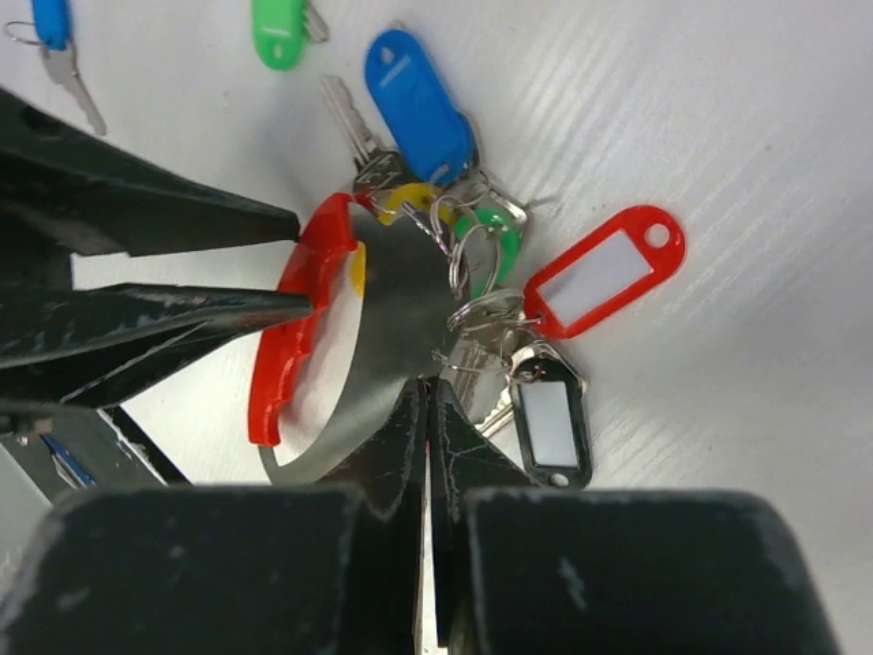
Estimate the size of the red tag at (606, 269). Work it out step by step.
Real span ≈ 4.5 cm
Edge pixels: (537, 316), (676, 223)
Apparent span = sqrt((676 - 537)^2 + (316 - 223)^2) = 167 px
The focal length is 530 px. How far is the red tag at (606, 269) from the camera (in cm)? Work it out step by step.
Distance from the camera = focal length * real span / apparent span = 530 * 4.5 / 167 = 14.3 cm
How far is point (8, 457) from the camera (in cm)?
37.5
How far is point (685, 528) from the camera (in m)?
0.03
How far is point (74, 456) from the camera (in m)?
0.33
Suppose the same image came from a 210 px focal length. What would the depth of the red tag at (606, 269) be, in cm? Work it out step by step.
Distance from the camera = focal length * real span / apparent span = 210 * 4.5 / 167 = 5.7 cm
